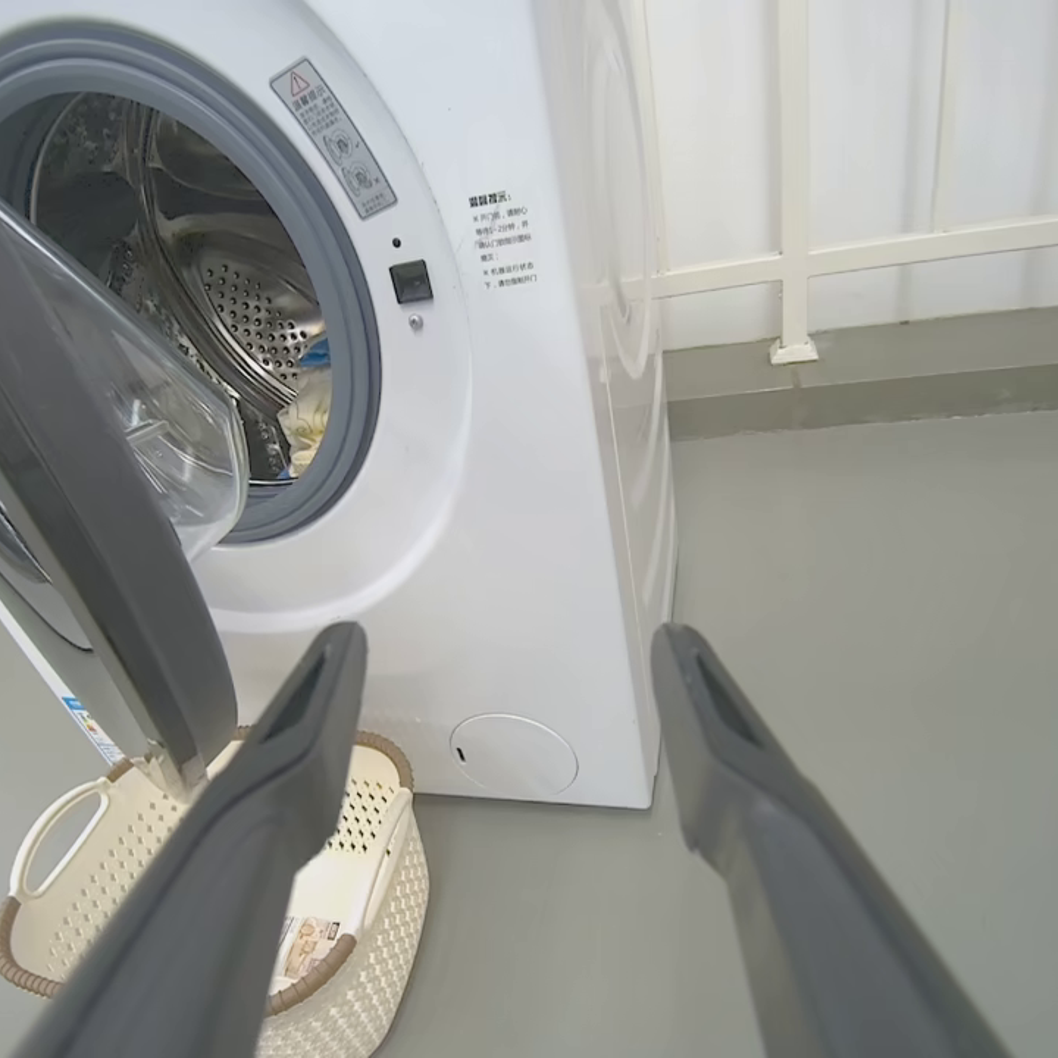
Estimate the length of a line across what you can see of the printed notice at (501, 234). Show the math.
Actual size ≈ 4.5 cm
Opposite edges: (496, 192), (509, 287)
Apparent size = √((509 - 496)² + (287 - 192)²) = 96 px
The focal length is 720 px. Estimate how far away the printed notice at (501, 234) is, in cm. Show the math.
Depth = focal length × actual size / apparent size = 720 × 4.5 / 96 = 33.8 cm
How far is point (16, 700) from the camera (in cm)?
94.7
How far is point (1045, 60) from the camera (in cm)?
91.9
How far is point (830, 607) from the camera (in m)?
0.782
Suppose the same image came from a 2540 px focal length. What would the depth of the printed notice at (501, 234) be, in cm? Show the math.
Depth = focal length × actual size / apparent size = 2540 × 4.5 / 96 = 119.1 cm
